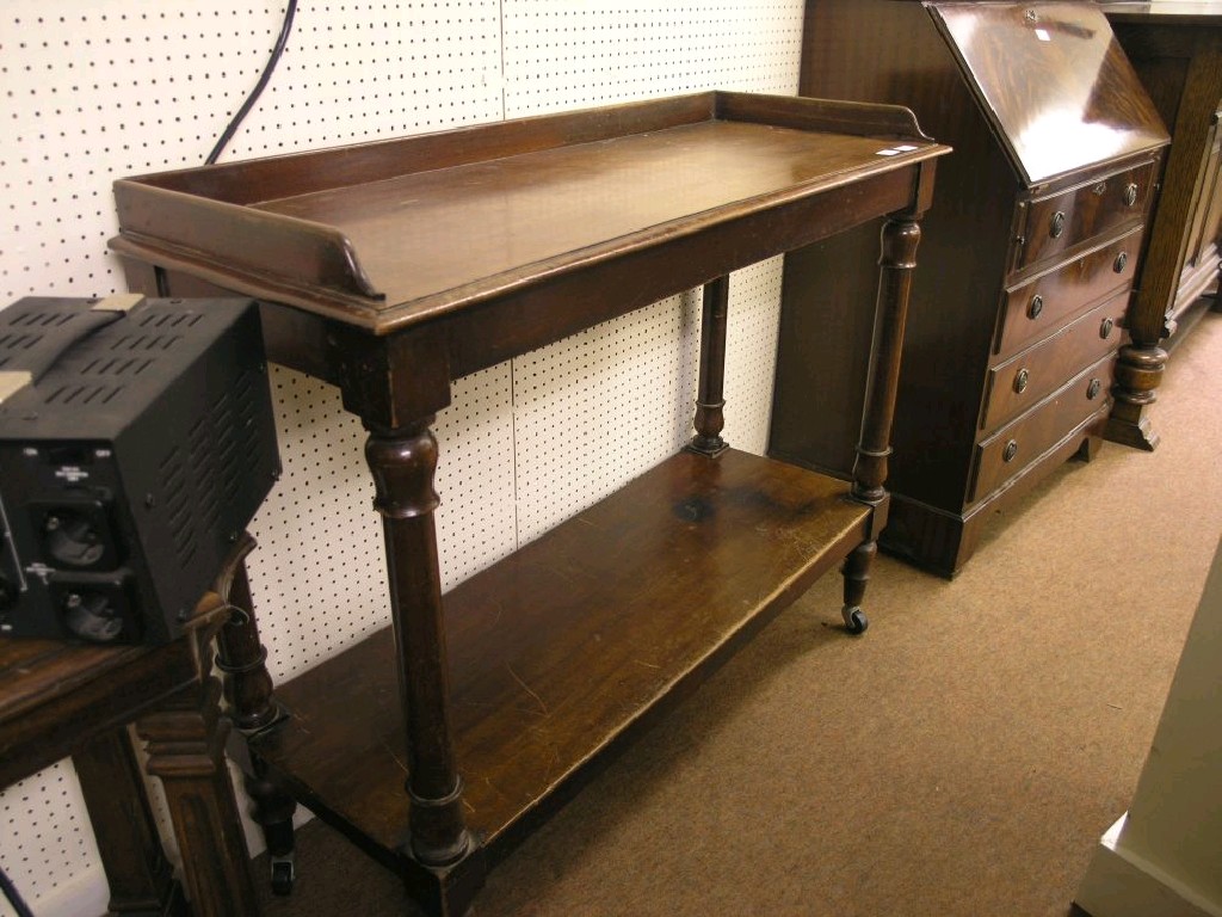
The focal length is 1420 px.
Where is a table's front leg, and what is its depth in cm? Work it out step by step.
Location: (878, 400)
Edges: (853, 631), (905, 216)
Size in the image = sqrt((905 - 853)**2 + (631 - 216)**2) = 418 px
Physical size ~ 66.2 cm
Distance = focal length * physical size / size in the image = 1420 * 66.2 / 418 = 224.9 cm
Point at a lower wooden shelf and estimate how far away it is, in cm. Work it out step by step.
Location: (567, 641)
Edges: (298, 798), (846, 485)
Size in the image = sqrt((846 - 298)**2 + (798 - 485)**2) = 631 px
Physical size ~ 89.5 cm
Distance = focal length * physical size / size in the image = 1420 * 89.5 / 631 = 201.4 cm
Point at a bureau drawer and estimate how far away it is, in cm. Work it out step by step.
Location: (1040, 428)
Edges: (968, 488), (1115, 363)
Size in the image = sqrt((1115 - 968)**2 + (488 - 363)**2) = 193 px
Physical size ~ 36.1 cm
Distance = focal length * physical size / size in the image = 1420 * 36.1 / 193 = 265.6 cm
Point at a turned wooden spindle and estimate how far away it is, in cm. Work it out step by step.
Location: (420, 638)
Edges: (399, 428), (443, 865)
Size in the image = sqrt((443 - 399)**2 + (865 - 428)**2) = 439 px
Physical size ~ 48.0 cm
Distance = focal length * physical size / size in the image = 1420 * 48.0 / 439 = 155.3 cm
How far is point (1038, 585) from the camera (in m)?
2.540
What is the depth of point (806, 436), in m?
2.745
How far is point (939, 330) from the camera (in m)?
2.430
